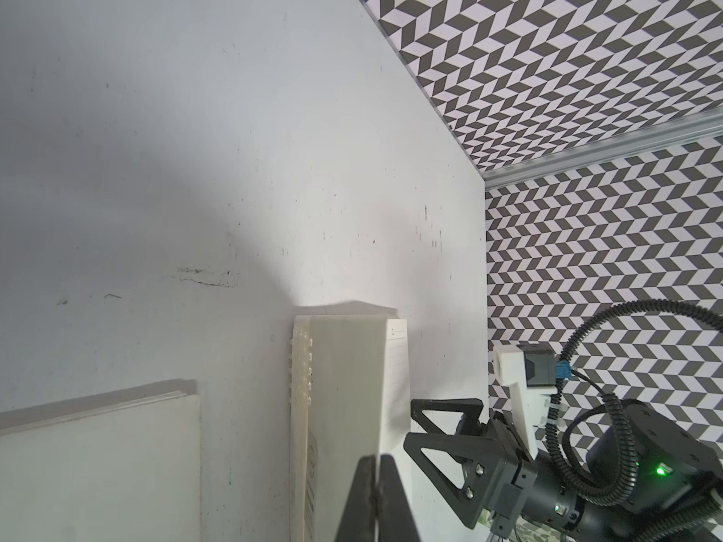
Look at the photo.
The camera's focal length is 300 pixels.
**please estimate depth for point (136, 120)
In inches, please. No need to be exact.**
6in

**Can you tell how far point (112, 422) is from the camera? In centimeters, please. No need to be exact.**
13cm

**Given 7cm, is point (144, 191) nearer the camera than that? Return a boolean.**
false

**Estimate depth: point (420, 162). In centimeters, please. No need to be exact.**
44cm

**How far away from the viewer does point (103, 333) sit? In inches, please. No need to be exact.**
5in

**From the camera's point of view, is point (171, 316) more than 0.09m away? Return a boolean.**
true

